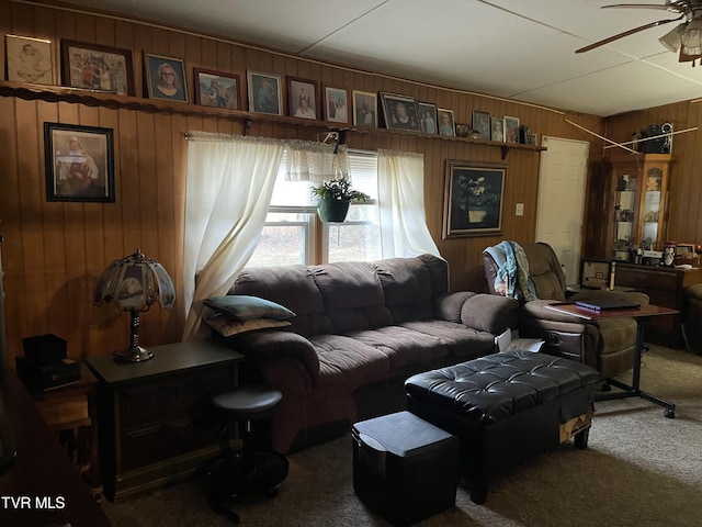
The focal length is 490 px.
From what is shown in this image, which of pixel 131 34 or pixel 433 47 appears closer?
pixel 131 34

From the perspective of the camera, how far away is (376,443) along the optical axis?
2.19m

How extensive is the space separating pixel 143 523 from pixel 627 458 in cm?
253

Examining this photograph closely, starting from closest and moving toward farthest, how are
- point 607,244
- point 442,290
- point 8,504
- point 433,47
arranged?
point 8,504 < point 433,47 < point 442,290 < point 607,244

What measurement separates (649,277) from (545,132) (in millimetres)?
1826

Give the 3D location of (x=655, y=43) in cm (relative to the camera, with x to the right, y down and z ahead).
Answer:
(209, -151, 338)

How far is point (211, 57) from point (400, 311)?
228cm

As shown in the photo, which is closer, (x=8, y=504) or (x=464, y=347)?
(x=8, y=504)

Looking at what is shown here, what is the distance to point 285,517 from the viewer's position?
7.18 feet

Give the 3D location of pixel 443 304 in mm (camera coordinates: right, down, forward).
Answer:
(759, 337, 4031)

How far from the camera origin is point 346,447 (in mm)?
2830

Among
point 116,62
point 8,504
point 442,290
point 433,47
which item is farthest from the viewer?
point 442,290

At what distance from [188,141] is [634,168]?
4597 mm

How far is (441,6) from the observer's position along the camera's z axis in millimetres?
2758

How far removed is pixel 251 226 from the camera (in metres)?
3.33

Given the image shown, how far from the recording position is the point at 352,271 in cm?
374

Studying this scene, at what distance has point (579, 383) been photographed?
2725 mm

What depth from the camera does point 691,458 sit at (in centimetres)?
277

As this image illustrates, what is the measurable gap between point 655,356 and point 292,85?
159 inches

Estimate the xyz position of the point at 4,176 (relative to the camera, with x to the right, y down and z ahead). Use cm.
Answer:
(-181, -46, 257)

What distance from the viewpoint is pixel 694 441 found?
9.70 ft

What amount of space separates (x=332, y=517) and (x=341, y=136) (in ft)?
8.60

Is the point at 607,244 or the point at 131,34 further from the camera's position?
the point at 607,244
